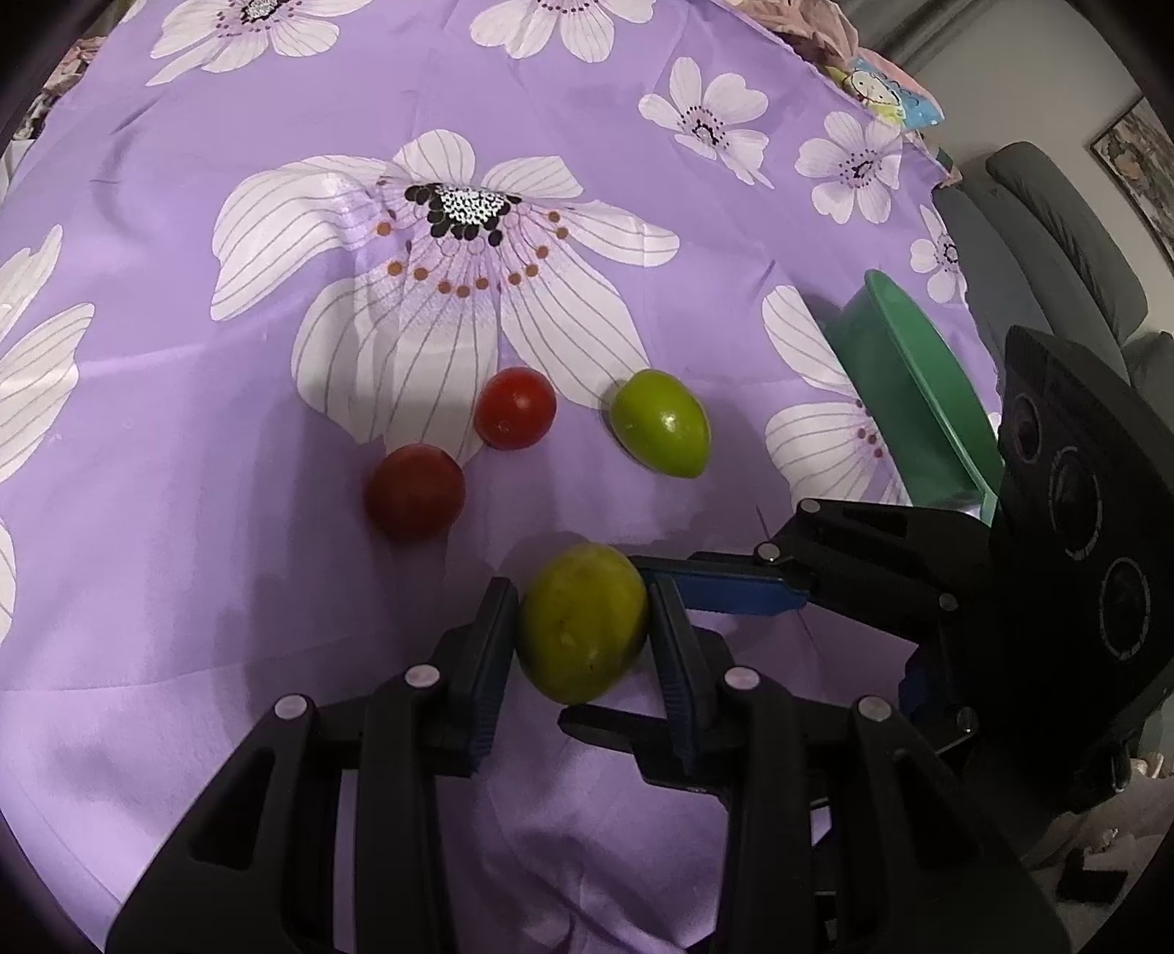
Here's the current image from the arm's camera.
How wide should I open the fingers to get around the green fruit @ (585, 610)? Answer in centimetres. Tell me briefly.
3.1 centimeters wide.
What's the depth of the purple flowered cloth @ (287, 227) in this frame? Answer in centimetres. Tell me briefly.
Estimated at 11.6 centimeters.
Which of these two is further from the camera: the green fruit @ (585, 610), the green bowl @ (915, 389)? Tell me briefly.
The green bowl is further away.
